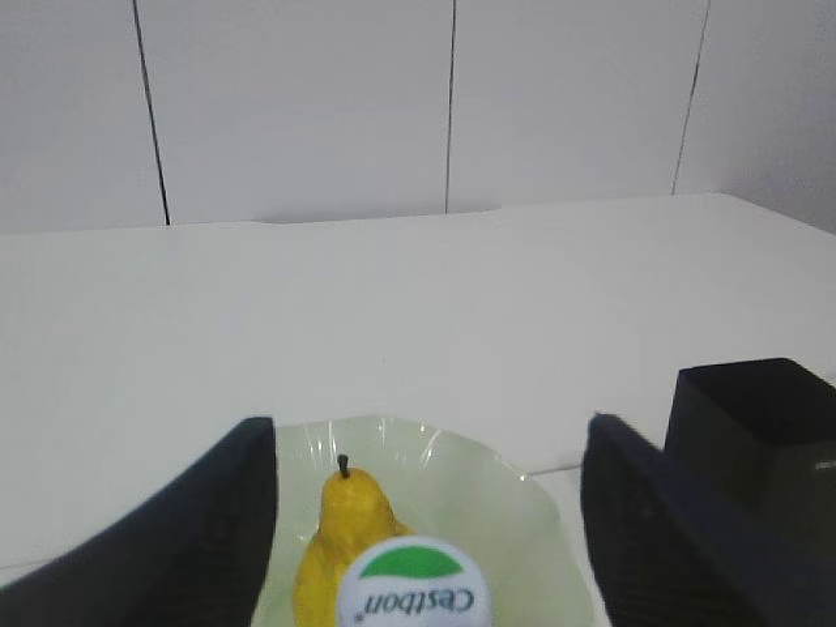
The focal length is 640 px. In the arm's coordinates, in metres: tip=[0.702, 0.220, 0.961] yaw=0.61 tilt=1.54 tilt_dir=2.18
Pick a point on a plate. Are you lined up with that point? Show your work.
Plate: pixel (498, 490)
Spot straight below the gripper: (420, 580)
Gap right in the image ≈ 0.052 m
Gap up in the image ≈ 0.187 m
Image right, in the arm's axes = (cos(yaw), sin(yaw)) = (cos(0.61), sin(0.61)) = (0.820, 0.573)
Image up, in the arm's axes = (-sin(yaw), cos(yaw)) = (-0.573, 0.820)
Move = gap right × image right + gap up × image up = 0.052 × (0.820, 0.573) + 0.187 × (-0.573, 0.820) = (-0.065, 0.183) m
Goal = tip + move = (0.702, 0.220) + (-0.065, 0.183) = (0.637, 0.403) m
Distance to move = √((-0.065)² + 0.183²) = 0.194 m
Lined up (within 0.02 m)? 0.194 ≥ 0.02, so no
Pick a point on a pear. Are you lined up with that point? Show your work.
Pear: pixel (342, 523)
Spot straight below the gripper: (420, 580)
Gap right in the image ≈ -0.027 m
Gap up in the image ≈ 0.122 m
Image right, in the arm's axes = (cos(yaw), sin(yaw)) = (cos(0.61), sin(0.61)) = (0.820, 0.573)
Image up, in the arm's axes = (-sin(yaw), cos(yaw)) = (-0.573, 0.820)
Move = gap right × image right + gap up × image up = -0.027 × (0.820, 0.573) + 0.122 × (-0.573, 0.820) = (-0.092, 0.085) m
Goal = tip + move = (0.702, 0.220) + (-0.092, 0.085) = (0.610, 0.305) m
Distance to move = √((-0.092)² + 0.085²) = 0.125 m
Lined up (within 0.02 m)? 0.125 ≥ 0.02, so no
